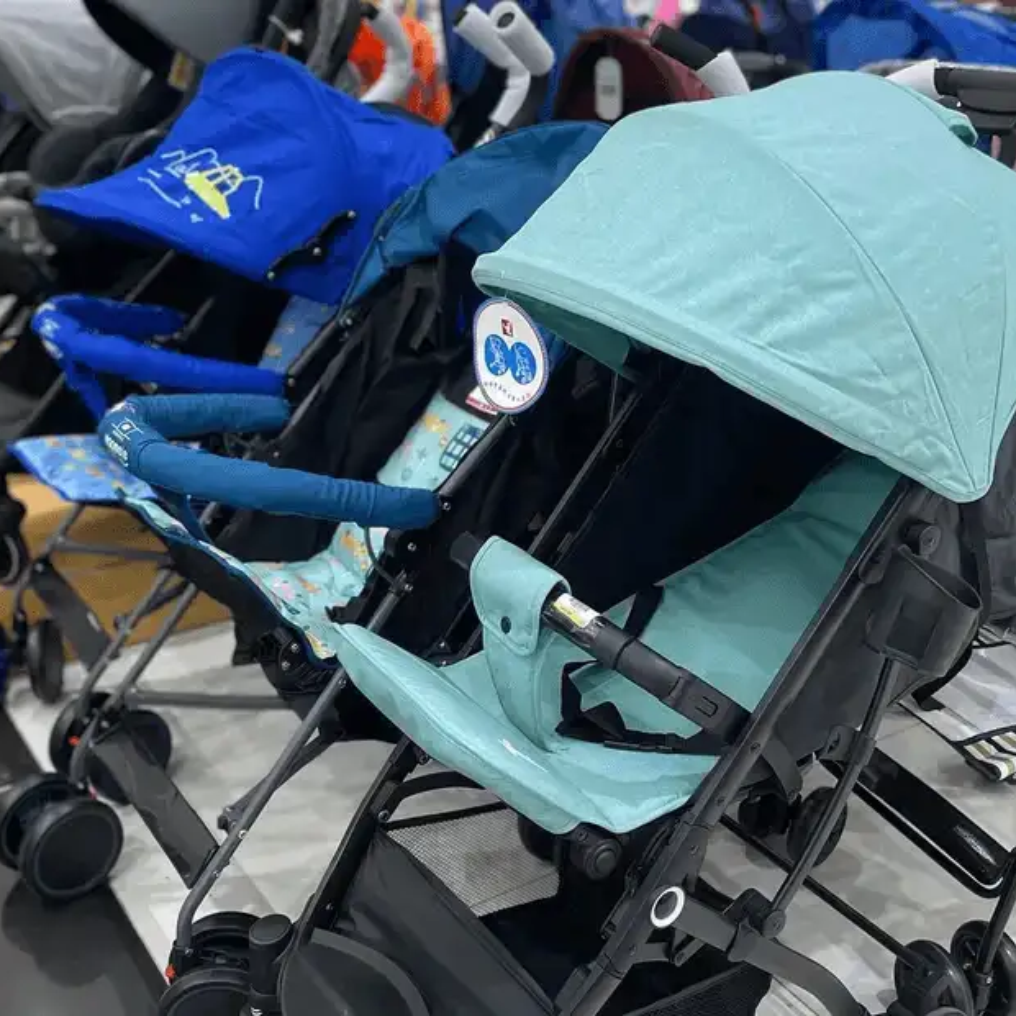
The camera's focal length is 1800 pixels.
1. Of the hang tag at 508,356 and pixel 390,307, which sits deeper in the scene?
pixel 390,307
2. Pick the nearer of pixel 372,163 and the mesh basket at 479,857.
the mesh basket at 479,857
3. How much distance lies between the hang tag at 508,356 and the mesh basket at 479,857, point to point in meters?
0.51 meters
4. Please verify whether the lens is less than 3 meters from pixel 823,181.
yes
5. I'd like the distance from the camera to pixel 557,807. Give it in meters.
1.38 meters
